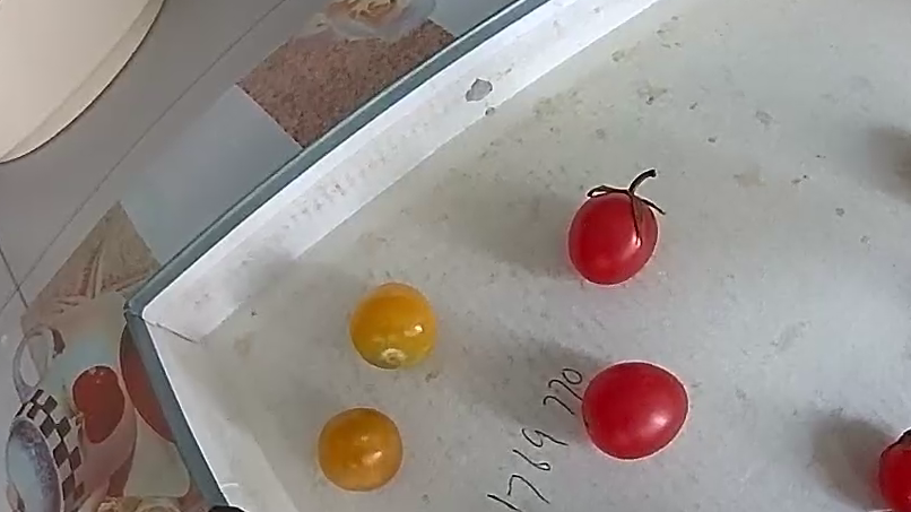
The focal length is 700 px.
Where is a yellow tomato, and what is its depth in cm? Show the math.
Location: (396, 322)
Edges: (349, 326), (435, 326)
Size in the image = 435 - 349 = 86 px
Physical size ≈ 2.1 cm
Depth = focal length × physical size / size in the image = 700 × 2.1 / 86 = 17.1 cm
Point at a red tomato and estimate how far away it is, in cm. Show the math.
Location: (634, 405)
Edges: (582, 410), (687, 410)
Size in the image = 687 - 582 = 105 px
Physical size ≈ 2.4 cm
Depth = focal length × physical size / size in the image = 700 × 2.4 / 105 = 16.0 cm
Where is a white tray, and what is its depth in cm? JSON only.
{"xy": [784, 48], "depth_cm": 20.5}
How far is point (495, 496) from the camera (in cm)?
16.8
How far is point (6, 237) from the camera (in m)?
0.960
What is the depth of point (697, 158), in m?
0.193
